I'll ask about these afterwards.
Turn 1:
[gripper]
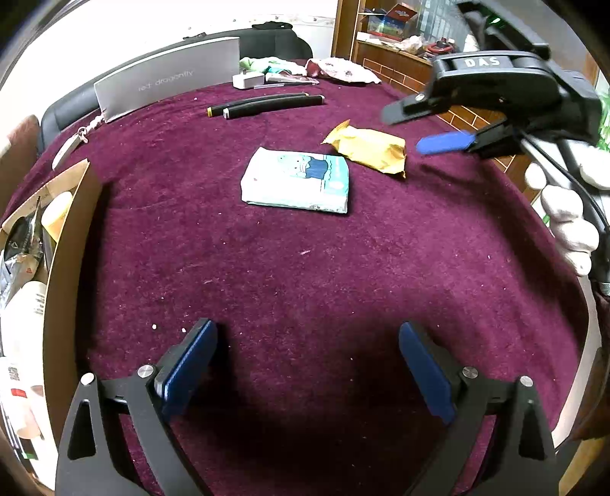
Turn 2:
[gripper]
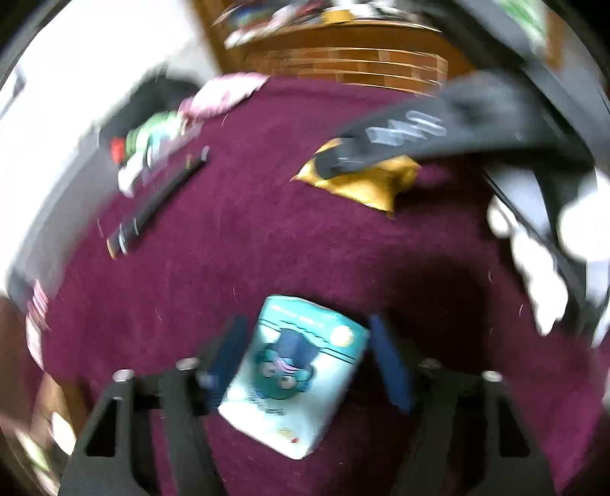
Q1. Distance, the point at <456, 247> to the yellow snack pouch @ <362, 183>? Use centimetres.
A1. 7.8cm

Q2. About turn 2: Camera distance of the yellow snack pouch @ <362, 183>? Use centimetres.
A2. 13.9cm

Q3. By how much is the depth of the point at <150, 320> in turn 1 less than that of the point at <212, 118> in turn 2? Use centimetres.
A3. 23.1cm

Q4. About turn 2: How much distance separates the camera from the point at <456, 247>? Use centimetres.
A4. 13.6cm

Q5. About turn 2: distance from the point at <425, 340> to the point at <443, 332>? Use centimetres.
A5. 1.2cm

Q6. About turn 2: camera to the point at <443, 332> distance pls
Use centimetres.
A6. 11.4cm

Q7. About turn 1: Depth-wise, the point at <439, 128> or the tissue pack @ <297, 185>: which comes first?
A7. the tissue pack @ <297, 185>

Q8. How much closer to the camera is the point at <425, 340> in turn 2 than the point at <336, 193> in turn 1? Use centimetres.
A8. 3.5cm

